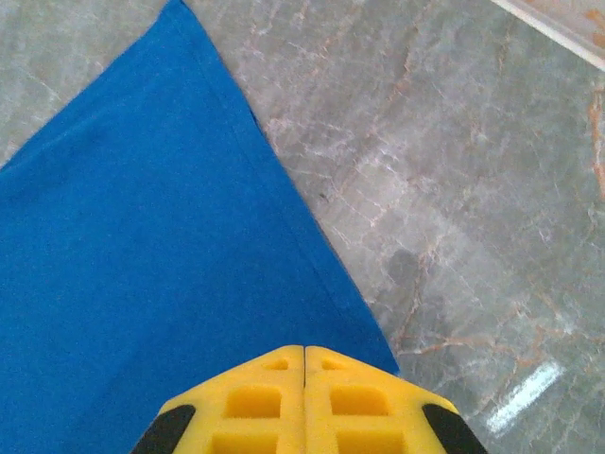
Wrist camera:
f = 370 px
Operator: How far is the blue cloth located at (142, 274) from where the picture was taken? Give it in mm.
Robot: approximately 284 mm
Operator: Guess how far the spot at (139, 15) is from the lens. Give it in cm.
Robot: approximately 31.9 cm
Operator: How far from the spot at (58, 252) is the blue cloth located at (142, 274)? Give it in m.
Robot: approximately 0.087 m
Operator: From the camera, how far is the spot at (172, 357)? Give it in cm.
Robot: approximately 26.6 cm
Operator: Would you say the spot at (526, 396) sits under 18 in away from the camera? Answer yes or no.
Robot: yes
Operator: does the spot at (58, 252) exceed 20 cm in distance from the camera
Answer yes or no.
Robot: yes
